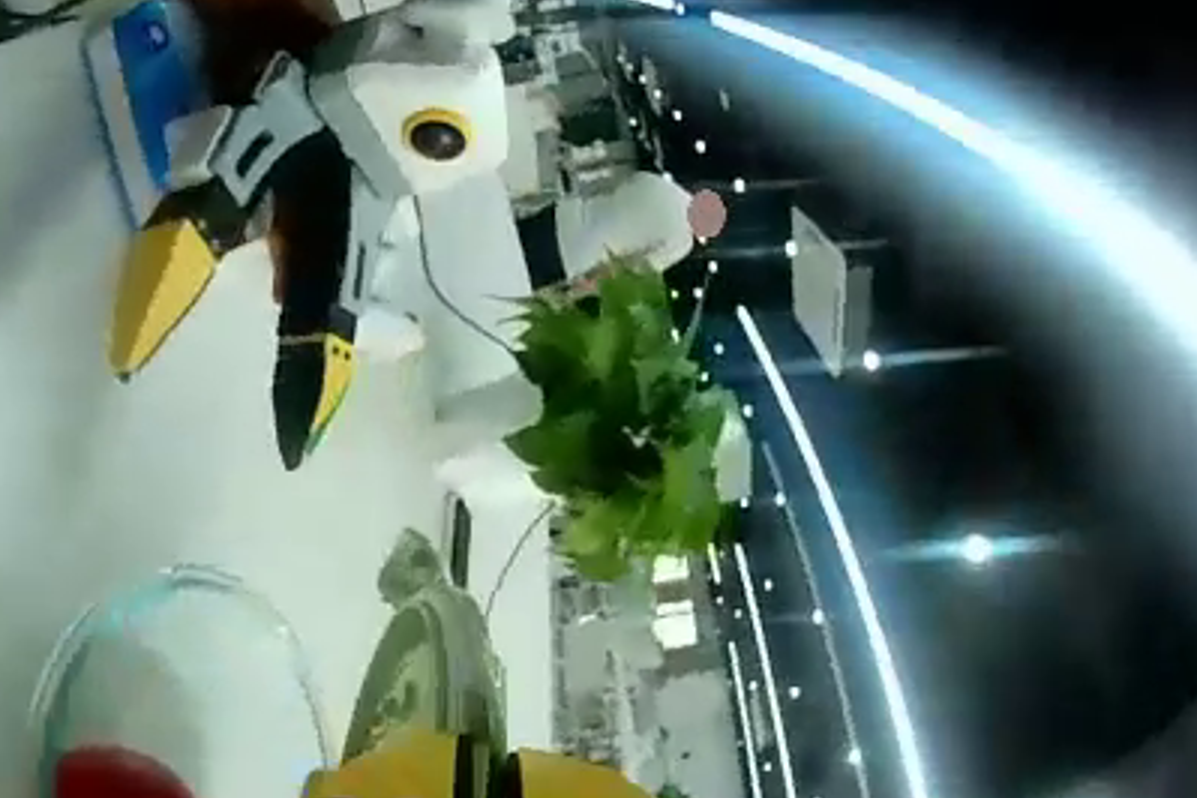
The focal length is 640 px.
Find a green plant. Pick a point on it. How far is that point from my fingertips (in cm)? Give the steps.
Where the fingertips would meet: at (570, 701), depth ≈ 12.8 cm
Green plant: at (619, 445), depth ≈ 60.7 cm
Forward = object depth - fingertip depth = 60.7 - 12.8 = 47.9 cm
Right of the fingertips ≈ 8.7 cm
Down from the fingertips ≈ -5.2 cm
Total distance = sqrt(forward^2 + right^2 + down^2) = sqrt(47.9^2 + 8.7^2 + (-5.2)^2) = 49.0 cm
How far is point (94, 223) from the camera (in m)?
0.230
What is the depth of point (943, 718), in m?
3.138
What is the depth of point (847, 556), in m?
4.296
